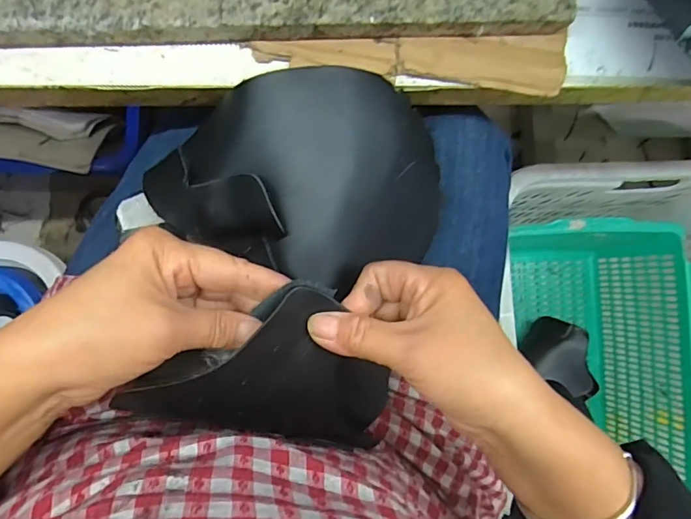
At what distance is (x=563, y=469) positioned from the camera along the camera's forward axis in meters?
0.238

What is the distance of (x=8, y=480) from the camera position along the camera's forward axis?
0.271 metres

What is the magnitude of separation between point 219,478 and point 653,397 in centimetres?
108.3

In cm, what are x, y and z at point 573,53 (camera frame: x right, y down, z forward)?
(16.9, -15.3, 36.1)

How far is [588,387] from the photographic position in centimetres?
102.1

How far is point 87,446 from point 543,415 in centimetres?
24.6

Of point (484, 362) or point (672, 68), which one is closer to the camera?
point (484, 362)

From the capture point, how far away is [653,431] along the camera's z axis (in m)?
1.026

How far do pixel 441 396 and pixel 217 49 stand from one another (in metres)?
0.258

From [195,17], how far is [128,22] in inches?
1.54

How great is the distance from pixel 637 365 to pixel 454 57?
973 mm

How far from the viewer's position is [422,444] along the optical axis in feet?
1.245

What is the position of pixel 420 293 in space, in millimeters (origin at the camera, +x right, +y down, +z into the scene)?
(41, 19, 269)

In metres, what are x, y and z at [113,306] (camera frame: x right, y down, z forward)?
(-0.106, 0.021, 0.222)

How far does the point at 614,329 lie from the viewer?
1.100m

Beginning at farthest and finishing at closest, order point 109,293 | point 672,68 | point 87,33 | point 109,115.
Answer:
point 109,115, point 672,68, point 87,33, point 109,293

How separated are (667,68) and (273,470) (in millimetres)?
397

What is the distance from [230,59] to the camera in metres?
0.324

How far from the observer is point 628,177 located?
0.743 m

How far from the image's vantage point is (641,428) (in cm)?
106.1

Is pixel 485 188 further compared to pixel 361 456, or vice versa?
pixel 485 188

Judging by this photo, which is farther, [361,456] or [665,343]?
[665,343]

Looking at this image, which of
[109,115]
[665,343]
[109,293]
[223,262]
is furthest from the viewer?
[665,343]
